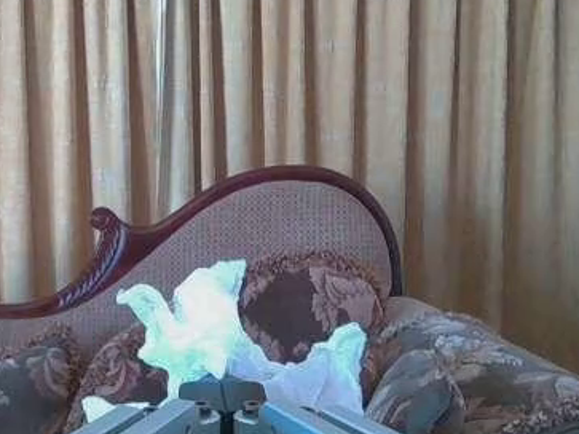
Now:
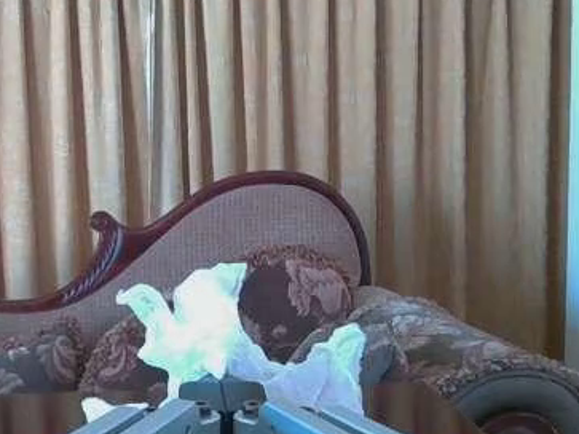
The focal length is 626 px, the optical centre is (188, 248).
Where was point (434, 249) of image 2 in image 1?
[467, 255]
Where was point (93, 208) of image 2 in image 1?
[95, 204]
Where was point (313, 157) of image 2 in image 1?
[337, 151]
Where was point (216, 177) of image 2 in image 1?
[230, 172]
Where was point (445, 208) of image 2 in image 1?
[481, 209]
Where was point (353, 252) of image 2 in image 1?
[383, 259]
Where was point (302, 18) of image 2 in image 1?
out of view
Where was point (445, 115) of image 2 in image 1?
[483, 108]
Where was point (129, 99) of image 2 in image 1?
[137, 85]
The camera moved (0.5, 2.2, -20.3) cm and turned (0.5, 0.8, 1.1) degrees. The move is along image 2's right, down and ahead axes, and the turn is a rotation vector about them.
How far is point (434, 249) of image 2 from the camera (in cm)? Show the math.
Same point in image 1: (467, 255)
Lens distortion: small
Without the rotation = (467, 255) rotated by (-0.5, -0.8, -1.1) degrees = (457, 255)
Shift in x = 457 - 434 = 23 px
Pixels from centre = 457 - 188 = 269 px
Depth = (focal length · move right - pixels from centre · move ahead) / shift = (626 · 0.5 - 269 · (-20.3)) / 23 = (313 - (-5460.7)) / 23 = 5773.7 / 23 = 251.0 cm
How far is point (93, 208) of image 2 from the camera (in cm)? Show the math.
Same point in image 1: (95, 204)
Lens distortion: small
Without the rotation = (95, 204) rotated by (-0.5, -0.8, -1.1) degrees = (85, 211)
Shift in x = 85 - 93 = -8 px, too small to triangulate
Estimated depth ≈ 242.7 cm
